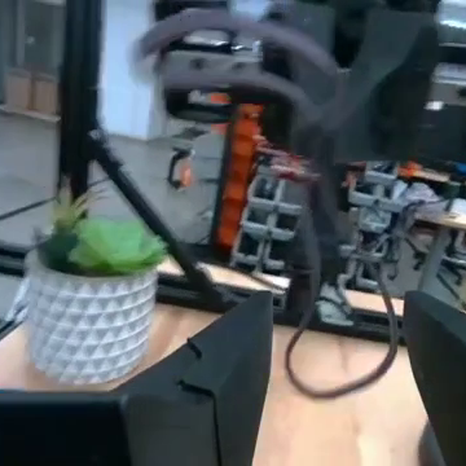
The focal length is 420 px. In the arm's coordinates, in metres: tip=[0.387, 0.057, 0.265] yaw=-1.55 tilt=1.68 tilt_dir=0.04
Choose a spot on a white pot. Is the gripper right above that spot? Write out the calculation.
White pot: pixel (88, 311)
Where the gripper would land: below the picture
Error right in the picture ≈ -0.187 m
Error up in the picture ≈ 0.279 m
Picture right, in the arm's axes = (cos(yaw), sin(yaw)) = (cos(-1.55), sin(-1.55)) = (0.021, -1.000)
Picture up, in the arm's axes = (-sin(yaw), cos(yaw)) = (1.000, 0.021)
Move = error right × picture right + error up × picture up = -0.187 × (0.021, -1.000) + 0.279 × (1.000, 0.021) = (0.275, 0.193) m
Goal = tip + move = (0.387, 0.057) + (0.275, 0.193) = (0.662, 0.250) m
Length of the move = √(0.275² + 0.193²) = 0.336 m
Lined up (within 0.02 m)? 0.336 ≥ 0.02, so no
